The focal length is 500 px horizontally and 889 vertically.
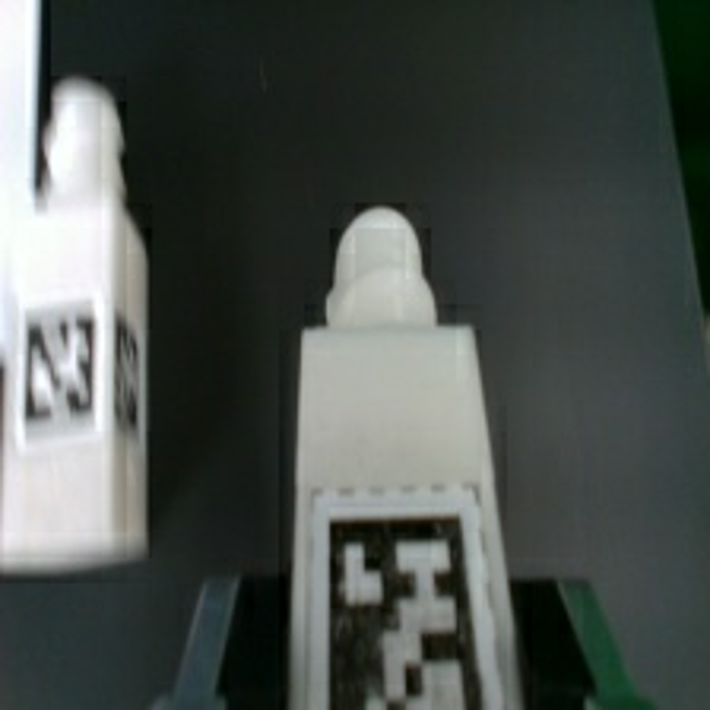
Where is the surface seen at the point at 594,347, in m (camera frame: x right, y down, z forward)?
(0.090, -0.001, 0.193)

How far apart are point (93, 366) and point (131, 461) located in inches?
0.85

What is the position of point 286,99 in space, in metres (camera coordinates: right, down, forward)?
(-0.029, -0.056, 0.199)

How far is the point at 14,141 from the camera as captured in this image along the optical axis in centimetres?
18.7

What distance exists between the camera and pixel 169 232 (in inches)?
7.36

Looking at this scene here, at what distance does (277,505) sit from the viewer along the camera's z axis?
0.575 ft

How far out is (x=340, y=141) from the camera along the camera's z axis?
0.648ft

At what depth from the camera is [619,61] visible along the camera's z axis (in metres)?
0.212

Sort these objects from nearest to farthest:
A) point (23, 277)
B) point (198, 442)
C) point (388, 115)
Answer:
point (23, 277), point (198, 442), point (388, 115)

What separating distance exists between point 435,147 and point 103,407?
0.428 ft

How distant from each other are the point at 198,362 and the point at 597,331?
151mm

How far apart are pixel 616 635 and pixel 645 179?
0.103 m

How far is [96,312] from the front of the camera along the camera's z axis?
5.99 inches

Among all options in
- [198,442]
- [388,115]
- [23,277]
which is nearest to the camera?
[23,277]

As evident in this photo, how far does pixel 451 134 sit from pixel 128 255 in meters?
0.123

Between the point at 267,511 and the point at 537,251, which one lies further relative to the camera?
the point at 537,251

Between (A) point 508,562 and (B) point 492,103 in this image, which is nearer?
(A) point 508,562

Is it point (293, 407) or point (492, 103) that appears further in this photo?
point (492, 103)

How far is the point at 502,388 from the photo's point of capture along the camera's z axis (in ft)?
0.616

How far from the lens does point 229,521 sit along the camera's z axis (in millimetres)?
174

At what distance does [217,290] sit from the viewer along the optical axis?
185 millimetres

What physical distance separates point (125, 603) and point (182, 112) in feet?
0.339

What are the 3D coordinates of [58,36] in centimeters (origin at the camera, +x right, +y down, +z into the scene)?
(-11.8, -6.9, 19.6)
